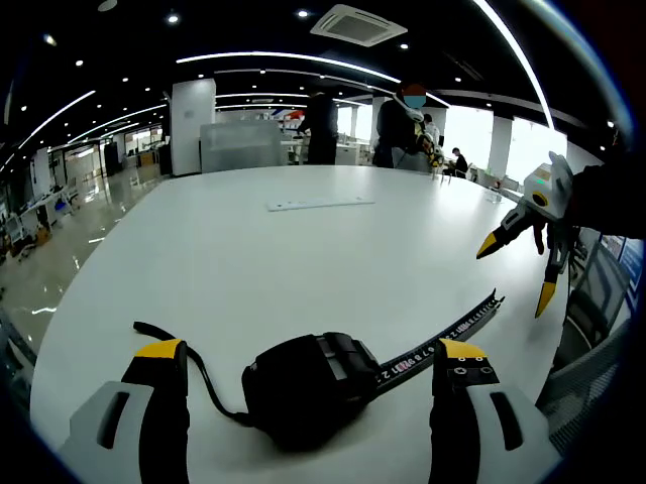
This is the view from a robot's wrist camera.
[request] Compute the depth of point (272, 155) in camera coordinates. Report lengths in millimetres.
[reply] ~1026 mm
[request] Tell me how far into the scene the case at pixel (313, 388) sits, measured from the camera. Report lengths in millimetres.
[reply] ~87 mm
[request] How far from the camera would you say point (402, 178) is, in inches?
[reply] ~38.5 in
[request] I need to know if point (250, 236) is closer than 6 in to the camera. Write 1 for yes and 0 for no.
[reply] 0
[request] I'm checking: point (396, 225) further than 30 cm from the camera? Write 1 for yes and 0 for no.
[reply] 1
